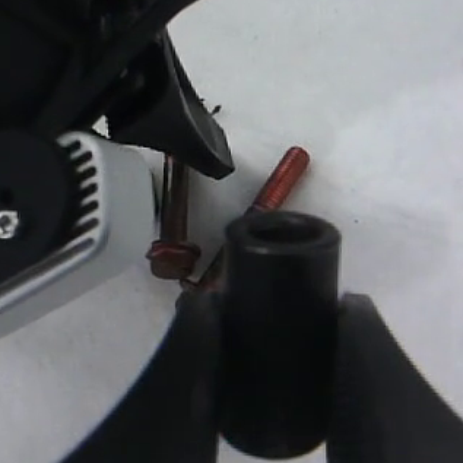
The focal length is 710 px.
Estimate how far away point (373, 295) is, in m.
0.251
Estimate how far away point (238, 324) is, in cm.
11.0
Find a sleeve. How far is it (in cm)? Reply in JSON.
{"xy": [279, 338], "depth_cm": 10.8}
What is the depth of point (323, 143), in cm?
27.5
